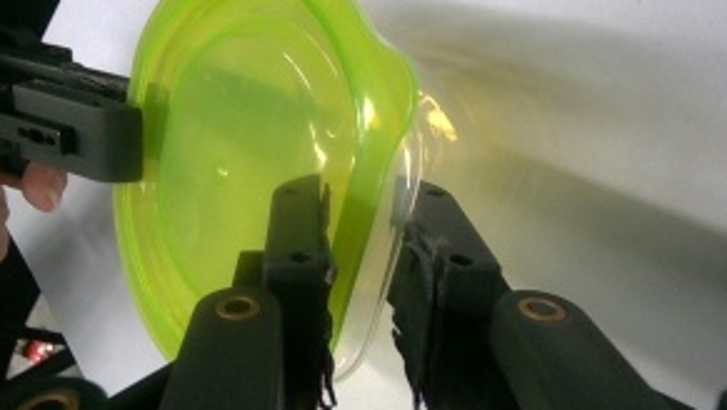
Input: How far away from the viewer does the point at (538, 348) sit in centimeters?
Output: The camera is 6.4 cm from the point at (538, 348).
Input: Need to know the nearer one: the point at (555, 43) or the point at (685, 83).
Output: The point at (685, 83), by the look of it.
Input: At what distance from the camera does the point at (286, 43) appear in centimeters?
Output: The depth is 11.4 cm.
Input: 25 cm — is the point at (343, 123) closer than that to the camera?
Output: yes
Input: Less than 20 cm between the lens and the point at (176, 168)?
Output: yes
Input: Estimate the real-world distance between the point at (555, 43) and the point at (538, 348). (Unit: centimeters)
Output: Around 11.4 cm.
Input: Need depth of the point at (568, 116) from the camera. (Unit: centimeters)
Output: Somewhere near 14.8 cm.
